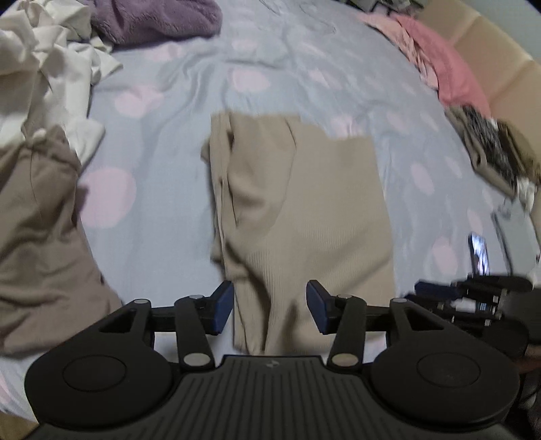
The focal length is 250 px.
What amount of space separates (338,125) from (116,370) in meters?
0.409

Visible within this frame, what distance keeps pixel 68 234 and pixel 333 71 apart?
55.7 cm

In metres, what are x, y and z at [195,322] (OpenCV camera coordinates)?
(-0.026, 0.033, 0.079)

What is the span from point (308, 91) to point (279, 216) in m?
0.292

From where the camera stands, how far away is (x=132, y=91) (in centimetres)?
27.8

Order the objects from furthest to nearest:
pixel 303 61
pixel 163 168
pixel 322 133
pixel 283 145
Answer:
pixel 303 61 → pixel 322 133 → pixel 283 145 → pixel 163 168

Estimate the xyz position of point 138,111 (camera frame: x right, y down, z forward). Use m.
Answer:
(-0.171, -0.148, 0.267)

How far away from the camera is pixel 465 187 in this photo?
0.461 metres

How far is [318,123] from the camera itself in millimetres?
357

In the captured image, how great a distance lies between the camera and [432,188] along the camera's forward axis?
40.1 cm

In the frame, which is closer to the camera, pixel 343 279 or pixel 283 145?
pixel 343 279

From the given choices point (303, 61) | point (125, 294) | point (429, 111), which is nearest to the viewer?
point (125, 294)

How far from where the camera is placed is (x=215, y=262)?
8.97 inches

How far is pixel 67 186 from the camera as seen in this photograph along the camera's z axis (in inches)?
6.63

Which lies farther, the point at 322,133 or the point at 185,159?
the point at 322,133

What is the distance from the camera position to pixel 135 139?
9.87 inches

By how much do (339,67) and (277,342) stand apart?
57.8cm

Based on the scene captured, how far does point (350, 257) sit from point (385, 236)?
2.25 inches

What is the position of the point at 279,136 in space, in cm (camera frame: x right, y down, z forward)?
(0.9, -10.7, 28.5)

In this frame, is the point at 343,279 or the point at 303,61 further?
the point at 303,61

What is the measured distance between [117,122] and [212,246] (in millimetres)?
203

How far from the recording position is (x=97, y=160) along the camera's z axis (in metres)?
0.226

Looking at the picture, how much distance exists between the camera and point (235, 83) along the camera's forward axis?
342 mm
